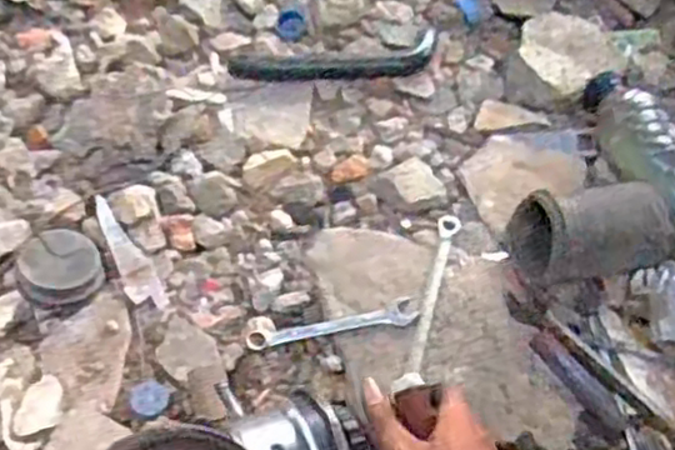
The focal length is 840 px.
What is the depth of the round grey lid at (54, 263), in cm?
73.8
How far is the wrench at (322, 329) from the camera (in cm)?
73.0
